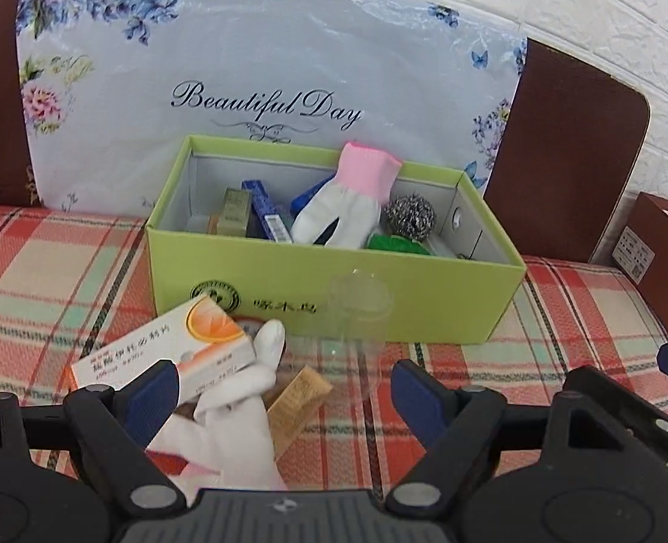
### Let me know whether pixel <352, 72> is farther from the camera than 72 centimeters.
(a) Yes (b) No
(b)

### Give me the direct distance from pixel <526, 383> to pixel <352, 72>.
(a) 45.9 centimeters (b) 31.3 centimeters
(b)

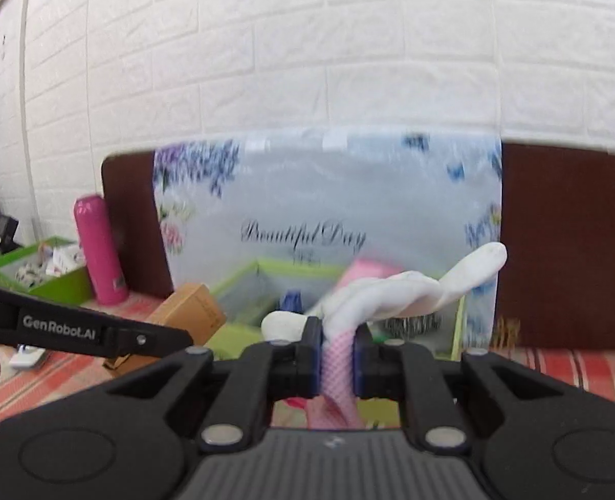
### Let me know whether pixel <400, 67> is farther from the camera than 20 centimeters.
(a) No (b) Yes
(b)

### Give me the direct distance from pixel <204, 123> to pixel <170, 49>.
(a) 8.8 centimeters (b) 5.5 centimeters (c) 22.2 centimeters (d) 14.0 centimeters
(d)

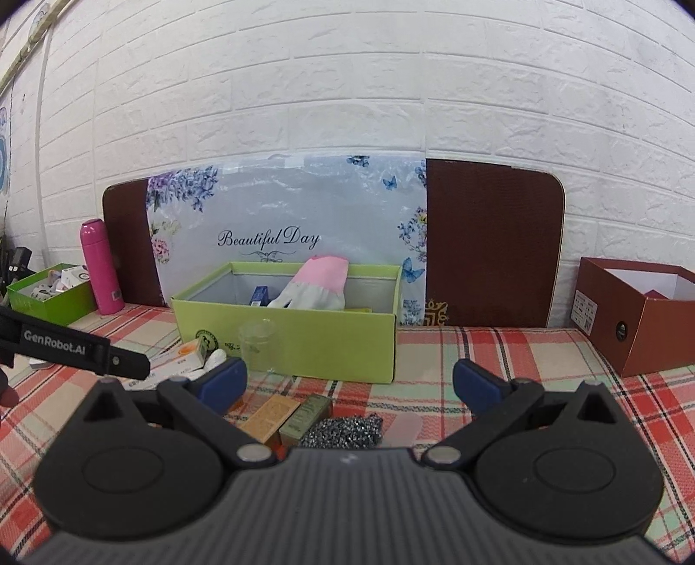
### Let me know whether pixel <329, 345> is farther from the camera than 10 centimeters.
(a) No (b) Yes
(b)

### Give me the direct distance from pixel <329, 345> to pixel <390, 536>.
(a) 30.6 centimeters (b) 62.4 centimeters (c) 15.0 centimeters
(a)

